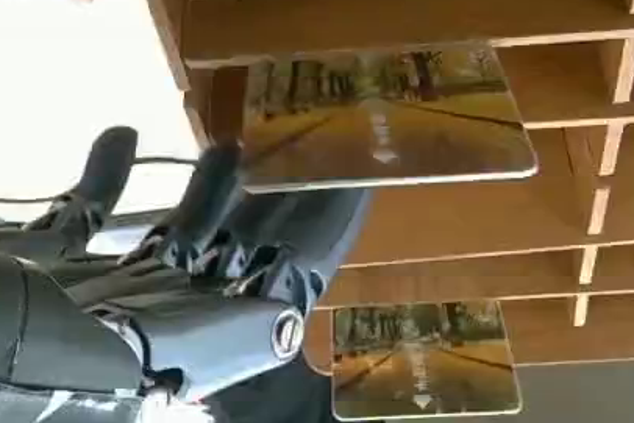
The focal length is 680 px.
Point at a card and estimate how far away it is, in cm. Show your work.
Pixel: (423, 356)
Opposite edges: (334, 365), (511, 355)
Size in the image = √((511 - 334)² + (365 - 355)²) = 177 px
Real size ≈ 5.4 cm
Distance = focal length · real size / size in the image = 680 · 5.4 / 177 = 20.7 cm
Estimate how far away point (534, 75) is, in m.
0.17
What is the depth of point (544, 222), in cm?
19.9
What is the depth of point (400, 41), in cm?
14.8
